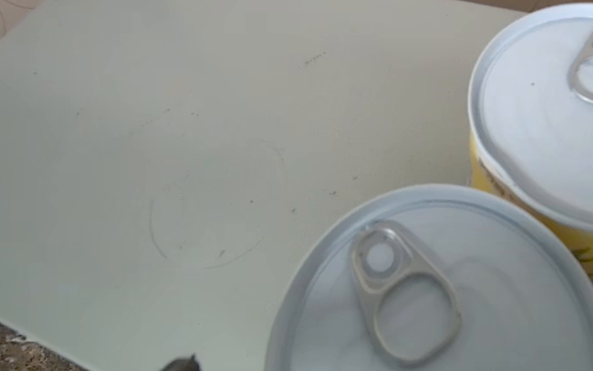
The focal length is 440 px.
<question>What's the depth to point (371, 287)? Tell me briefly.</question>
<answer>It's roughly 10.5 cm from the lens.</answer>
<question>What's the depth to point (553, 242)? Tell me briefly.</question>
<answer>It's roughly 9.5 cm from the lens.</answer>
<question>What's the depth to point (471, 197)? Tell me briefly.</question>
<answer>It's roughly 10.7 cm from the lens.</answer>
